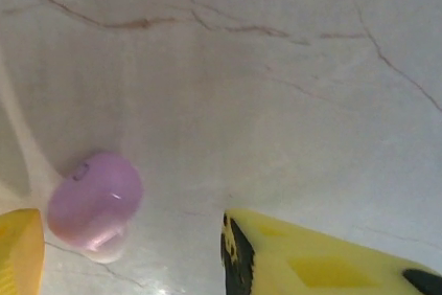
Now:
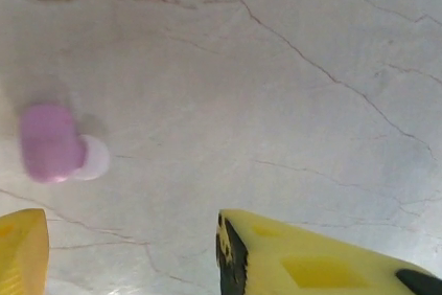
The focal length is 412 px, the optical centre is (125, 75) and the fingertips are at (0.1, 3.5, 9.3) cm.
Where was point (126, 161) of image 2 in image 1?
[195, 219]
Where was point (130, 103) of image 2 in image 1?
[208, 154]
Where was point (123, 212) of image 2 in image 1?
[185, 273]
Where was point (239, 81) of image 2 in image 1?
[350, 134]
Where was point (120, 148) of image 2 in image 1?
[190, 204]
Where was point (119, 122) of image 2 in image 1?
[192, 176]
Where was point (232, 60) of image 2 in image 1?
[345, 109]
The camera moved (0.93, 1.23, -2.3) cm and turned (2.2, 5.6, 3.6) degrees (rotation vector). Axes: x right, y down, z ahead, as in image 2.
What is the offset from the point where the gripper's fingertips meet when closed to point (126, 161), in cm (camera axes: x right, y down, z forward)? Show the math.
Match in image 1: (195, 219)
Lens distortion: small
Corrected for the turn = (195, 219) rotated by (-2.2, -5.6, -3.6) degrees = (164, 232)
Parallax in y = 232 − 161 = 71 px
Pixels from centre = 232 − 75 = 157 px
Depth = (focal length × move down − pixels from centre × move ahead) / parallax = (412 × 1.23 − 157 × (-2.3)) / 71 = (506.76 − (-361.1)) / 71 = 867.86 / 71 = 12.2 cm
Right of the camera = (x − centre x) × depth / focal length = (126 − 125) × 12.2 / 412 = 0.0 cm
Down from the camera = (y − centre y) × depth / focal length = (161 − 75) × 12.2 / 412 = 2.5 cm
Offset = (right, down, depth) − fingertips = (0.0, 2.5, 12.2) − (0.1, 3.5, 9.3) = (-0.1, -1.0, 2.9) cm
Between the fingers? no
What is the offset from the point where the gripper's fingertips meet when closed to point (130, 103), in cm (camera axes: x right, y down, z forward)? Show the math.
Match in image 1: (208, 154)
Lens distortion: small
Corrected for the turn = (208, 154) rotated by (-2.2, -5.6, -3.6) degrees = (173, 165)
Parallax in y = 165 − 103 = 62 px
Pixels from centre = 165 − 75 = 90 px
Depth = (focal length × move down − pixels from centre × move ahead) / parallax = (412 × 1.23 − 90 × (-2.3)) / 62 = (506.76 − (-207)) / 62 = 713.76 / 62 = 11.5 cm
Right of the camera = (x − centre x) × depth / focal length = (130 − 125) × 11.5 / 412 = 0.1 cm
Down from the camera = (y − centre y) × depth / focal length = (103 − 75) × 11.5 / 412 = 0.8 cm
Offset = (right, down, depth) − fingertips = (0.1, 0.8, 11.5) − (0.1, 3.5, 9.3) = (0.0, -2.7, 2.2) cm
Between the fingers? no
